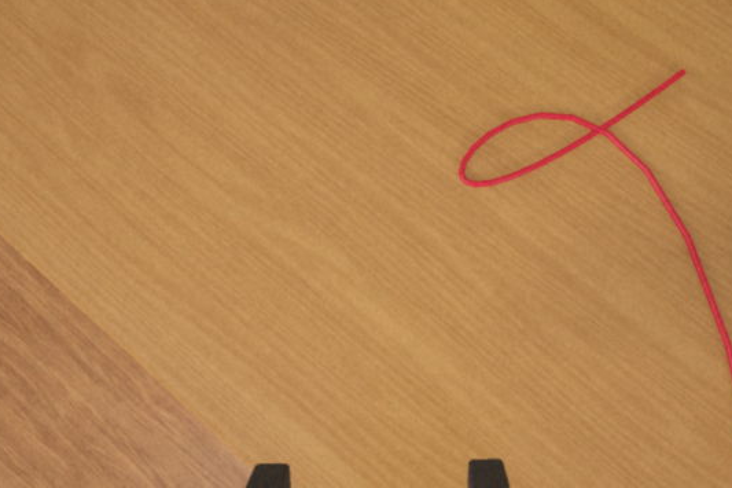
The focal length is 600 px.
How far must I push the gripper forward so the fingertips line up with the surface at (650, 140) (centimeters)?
It's 15.5 centimeters.
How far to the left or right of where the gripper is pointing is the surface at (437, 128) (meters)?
Around 0.025 meters right.
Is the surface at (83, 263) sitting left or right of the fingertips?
My answer: left.
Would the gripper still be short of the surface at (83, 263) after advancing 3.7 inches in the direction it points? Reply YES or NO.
YES
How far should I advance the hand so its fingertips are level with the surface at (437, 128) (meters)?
Approx. 0.163 meters.
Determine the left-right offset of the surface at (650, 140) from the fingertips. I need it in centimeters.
I'd say 13.8 centimeters right.
